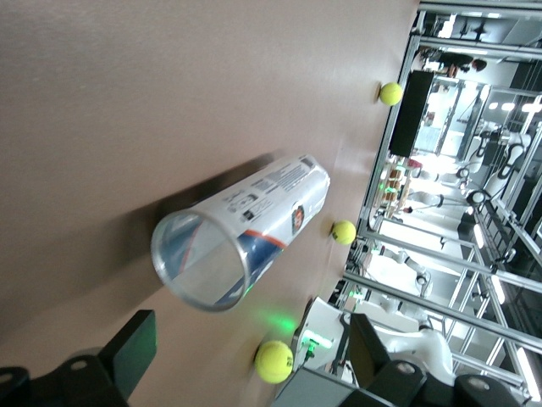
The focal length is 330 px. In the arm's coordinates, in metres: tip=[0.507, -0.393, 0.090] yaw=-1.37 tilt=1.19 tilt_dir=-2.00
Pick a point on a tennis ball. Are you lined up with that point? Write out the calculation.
Tennis ball: at (273, 360)
Going straight down, the gripper lands at: (113, 267)
Error right in the picture ≈ 0.160 m
Error up in the picture ≈ -0.383 m
Picture right, in the arm's axes = (cos(yaw), sin(yaw)) = (cos(-1.37), sin(-1.37)) = (0.199, -0.980)
Picture up, in the arm's axes = (-sin(yaw), cos(yaw)) = (0.980, 0.199)
Move = error right * picture right + error up * picture up = 0.160 * (0.199, -0.980) + (-0.383) * (0.980, 0.199) = (-0.344, -0.233) m
Goal = tip + move = (0.507, -0.393) + (-0.344, -0.233) = (0.163, -0.626) m
Distance to move = sqrt((-0.344)^2 + (-0.233)^2) = 0.415 m
Lined up (within 0.02 m)? 0.415 >= 0.02, so no
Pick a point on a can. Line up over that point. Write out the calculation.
Can: at (213, 248)
Going straight down, the gripper lands at: (113, 267)
Error right in the picture ≈ 0.047 m
Error up in the picture ≈ -0.009 m (measured parallel to the ground, though from here the point appears above the landing spot)
Picture right, in the arm's axes = (cos(yaw), sin(yaw)) = (cos(-1.37), sin(-1.37)) = (0.199, -0.980)
Picture up, in the arm's axes = (-sin(yaw), cos(yaw)) = (0.980, 0.199)
Move = error right * picture right + error up * picture up = 0.047 * (0.199, -0.980) + (-0.009) * (0.980, 0.199) = (0.001, -0.048) m
Goal = tip + move = (0.507, -0.393) + (0.001, -0.048) = (0.508, -0.441) m
Distance to move = sqrt(0.001^2 + (-0.048)^2) = 0.048 m
Lined up already (within 0.02 m)? 0.048 >= 0.02, so no
